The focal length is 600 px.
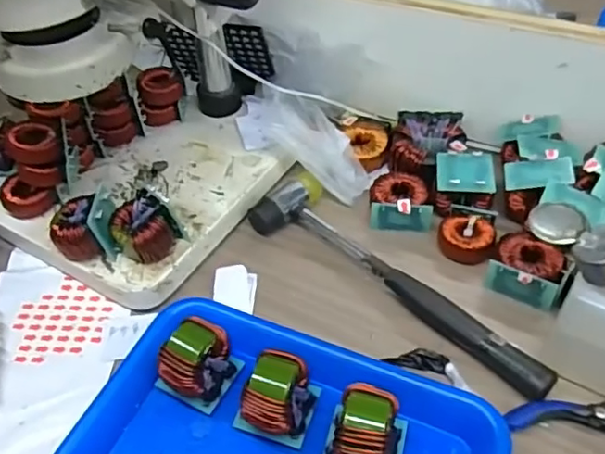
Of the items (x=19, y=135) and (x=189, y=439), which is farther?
(x=19, y=135)

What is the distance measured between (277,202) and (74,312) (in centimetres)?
18.7

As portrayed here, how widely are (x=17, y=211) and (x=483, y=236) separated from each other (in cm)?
39.3

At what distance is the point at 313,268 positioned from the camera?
49.5 cm

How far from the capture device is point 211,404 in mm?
403

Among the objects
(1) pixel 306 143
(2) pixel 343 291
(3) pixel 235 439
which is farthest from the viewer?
(1) pixel 306 143

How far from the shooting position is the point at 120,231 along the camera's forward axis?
454mm

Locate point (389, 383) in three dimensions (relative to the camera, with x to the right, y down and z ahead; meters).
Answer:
(0.058, 0.104, 0.400)

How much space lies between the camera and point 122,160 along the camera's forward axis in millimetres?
558

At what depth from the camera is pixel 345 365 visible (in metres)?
0.404

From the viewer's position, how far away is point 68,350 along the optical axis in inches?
17.62

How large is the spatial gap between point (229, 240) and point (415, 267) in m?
0.160

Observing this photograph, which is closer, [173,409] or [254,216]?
[173,409]

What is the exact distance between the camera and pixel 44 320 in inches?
18.46

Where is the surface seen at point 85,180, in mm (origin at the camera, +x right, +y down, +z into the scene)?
(-197, -43, 540)

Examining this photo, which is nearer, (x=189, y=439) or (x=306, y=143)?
(x=189, y=439)

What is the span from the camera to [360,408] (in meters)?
0.349

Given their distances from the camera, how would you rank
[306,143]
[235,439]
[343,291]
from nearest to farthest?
[235,439]
[343,291]
[306,143]

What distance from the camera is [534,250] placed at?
0.463 m

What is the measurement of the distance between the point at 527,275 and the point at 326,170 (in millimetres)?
193

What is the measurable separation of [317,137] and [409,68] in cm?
14.2

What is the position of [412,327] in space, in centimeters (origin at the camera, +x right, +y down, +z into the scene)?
(8.1, 7.4, 44.6)

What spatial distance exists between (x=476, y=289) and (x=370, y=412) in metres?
0.178
